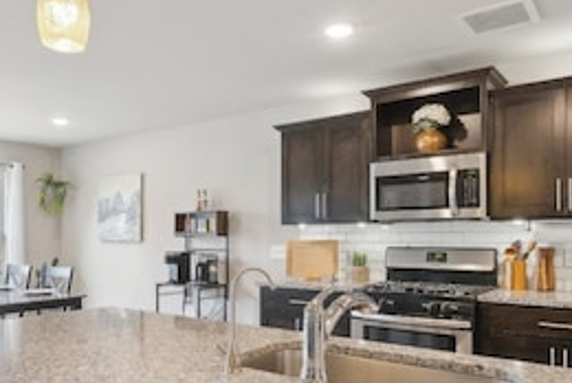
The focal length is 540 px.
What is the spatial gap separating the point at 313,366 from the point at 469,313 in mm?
2122

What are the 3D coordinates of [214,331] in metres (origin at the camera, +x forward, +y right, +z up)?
(1.94, -0.27, -0.52)

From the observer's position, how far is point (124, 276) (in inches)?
233

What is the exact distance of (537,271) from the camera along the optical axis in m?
3.55

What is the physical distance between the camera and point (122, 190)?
5.97 metres

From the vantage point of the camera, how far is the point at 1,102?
450 cm

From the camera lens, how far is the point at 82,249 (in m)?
6.40

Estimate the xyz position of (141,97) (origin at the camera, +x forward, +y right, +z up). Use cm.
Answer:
(445, -120, 74)

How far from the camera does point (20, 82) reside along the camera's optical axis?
156 inches

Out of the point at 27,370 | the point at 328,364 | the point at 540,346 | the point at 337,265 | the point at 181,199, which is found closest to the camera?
the point at 27,370

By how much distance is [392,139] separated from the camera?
4057 millimetres

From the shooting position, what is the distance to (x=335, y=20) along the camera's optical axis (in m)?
3.02

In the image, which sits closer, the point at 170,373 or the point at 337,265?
the point at 170,373

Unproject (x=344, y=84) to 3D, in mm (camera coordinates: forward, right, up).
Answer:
(4213, 411, 769)

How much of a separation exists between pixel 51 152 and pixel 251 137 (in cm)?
315

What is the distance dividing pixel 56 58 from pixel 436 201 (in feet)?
8.60

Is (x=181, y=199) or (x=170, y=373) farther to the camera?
(x=181, y=199)

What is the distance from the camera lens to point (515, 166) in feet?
11.3

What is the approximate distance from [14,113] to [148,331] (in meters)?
3.76

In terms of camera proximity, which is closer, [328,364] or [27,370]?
[27,370]

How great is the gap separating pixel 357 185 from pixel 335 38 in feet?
3.78

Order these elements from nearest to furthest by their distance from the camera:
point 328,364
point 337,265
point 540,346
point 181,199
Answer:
1. point 328,364
2. point 540,346
3. point 337,265
4. point 181,199

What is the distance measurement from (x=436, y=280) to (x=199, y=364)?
2811 mm
